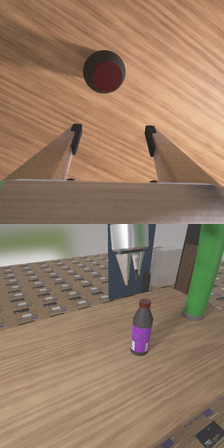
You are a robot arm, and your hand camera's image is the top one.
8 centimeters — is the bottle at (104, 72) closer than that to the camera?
no
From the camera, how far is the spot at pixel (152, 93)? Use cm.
The camera is 36 centimeters from the spot at pixel (152, 93).
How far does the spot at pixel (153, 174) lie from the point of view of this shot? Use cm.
42 centimeters.
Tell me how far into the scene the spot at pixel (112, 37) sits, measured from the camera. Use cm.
32 centimeters or so.
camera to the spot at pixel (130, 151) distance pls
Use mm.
Estimated at 395 millimeters.
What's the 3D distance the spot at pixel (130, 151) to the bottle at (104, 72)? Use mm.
Around 266 millimeters, point to point.
